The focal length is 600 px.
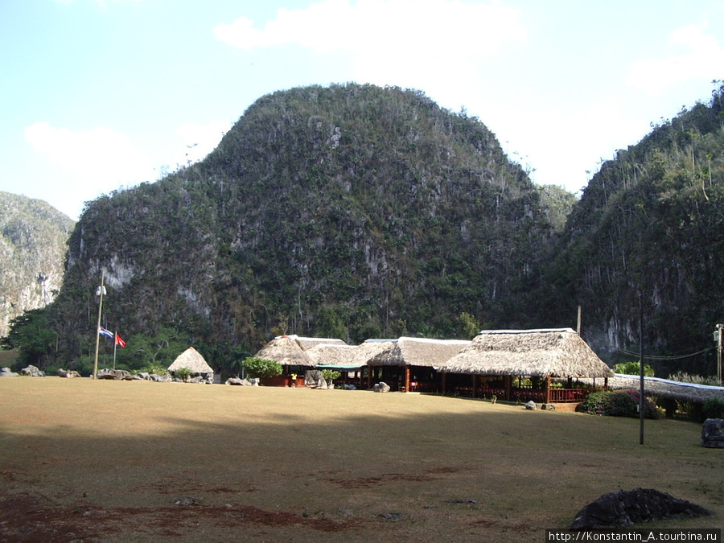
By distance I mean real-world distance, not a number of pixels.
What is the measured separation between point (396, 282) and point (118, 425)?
6356 centimetres

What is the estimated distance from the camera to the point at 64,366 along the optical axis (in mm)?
62375

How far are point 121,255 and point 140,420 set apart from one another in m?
66.3

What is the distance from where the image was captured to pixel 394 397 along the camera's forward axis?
2920 cm

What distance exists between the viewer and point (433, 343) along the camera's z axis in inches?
1489

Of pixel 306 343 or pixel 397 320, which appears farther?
pixel 397 320

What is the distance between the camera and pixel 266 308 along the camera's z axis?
7581 cm

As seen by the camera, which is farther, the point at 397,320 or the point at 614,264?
the point at 397,320

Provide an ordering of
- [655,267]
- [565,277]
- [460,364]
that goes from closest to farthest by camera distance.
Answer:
[460,364] < [655,267] < [565,277]

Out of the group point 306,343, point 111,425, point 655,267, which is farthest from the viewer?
point 655,267

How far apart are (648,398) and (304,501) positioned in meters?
25.2

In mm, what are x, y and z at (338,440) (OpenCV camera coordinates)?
(-578, 4115, 14734)

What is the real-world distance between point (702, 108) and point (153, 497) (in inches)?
3198

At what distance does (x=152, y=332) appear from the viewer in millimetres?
70875

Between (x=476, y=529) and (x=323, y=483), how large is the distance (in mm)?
3300

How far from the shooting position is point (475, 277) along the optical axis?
7794 cm

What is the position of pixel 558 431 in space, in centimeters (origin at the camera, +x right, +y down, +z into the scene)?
(622, 506, 1912)

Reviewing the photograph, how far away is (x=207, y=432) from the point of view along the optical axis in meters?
14.9

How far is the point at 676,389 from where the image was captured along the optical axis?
26484 mm

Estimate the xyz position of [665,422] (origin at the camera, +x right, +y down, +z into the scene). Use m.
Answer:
(12.13, 6.04, 24.16)

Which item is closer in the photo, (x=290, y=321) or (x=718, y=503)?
(x=718, y=503)

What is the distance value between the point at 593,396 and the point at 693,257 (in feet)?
97.6

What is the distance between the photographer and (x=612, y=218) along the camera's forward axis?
62.8 metres
